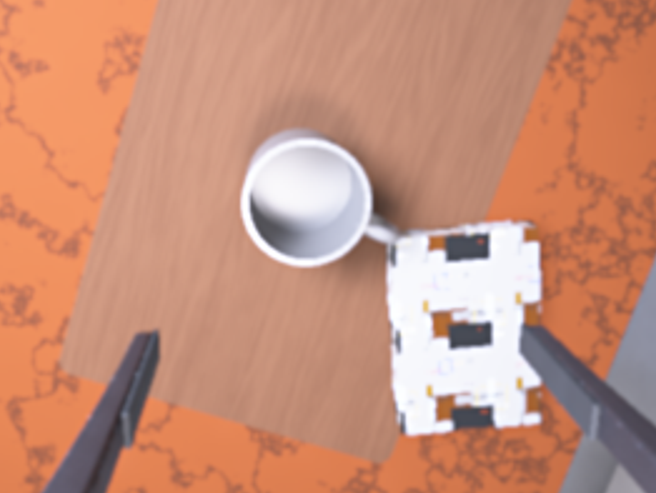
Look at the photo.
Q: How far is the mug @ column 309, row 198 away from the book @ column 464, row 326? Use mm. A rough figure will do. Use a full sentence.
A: The distance separating the mug @ column 309, row 198 and the book @ column 464, row 326 is roughly 166 millimetres.
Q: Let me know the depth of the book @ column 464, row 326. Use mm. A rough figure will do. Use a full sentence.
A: Along the camera's viewing axis, the book @ column 464, row 326 is 550 millimetres out.
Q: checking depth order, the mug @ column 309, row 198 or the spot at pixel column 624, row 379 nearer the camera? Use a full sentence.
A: Of the spot at pixel column 624, row 379 and the mug @ column 309, row 198, the one nearer the lens is the mug @ column 309, row 198.
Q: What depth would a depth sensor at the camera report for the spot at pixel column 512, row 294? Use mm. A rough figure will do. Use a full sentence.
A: The camera depth at the spot at pixel column 512, row 294 is 546 millimetres.
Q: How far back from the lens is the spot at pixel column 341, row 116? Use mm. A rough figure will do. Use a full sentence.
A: Relative to the camera, the spot at pixel column 341, row 116 sits at a depth of 513 millimetres.
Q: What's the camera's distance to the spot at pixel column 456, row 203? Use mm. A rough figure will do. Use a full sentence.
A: Looking through the camera, the spot at pixel column 456, row 203 is about 542 millimetres away.
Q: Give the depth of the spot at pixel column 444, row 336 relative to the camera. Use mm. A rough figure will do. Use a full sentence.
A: The distance from the camera to the spot at pixel column 444, row 336 comes out to 551 millimetres.
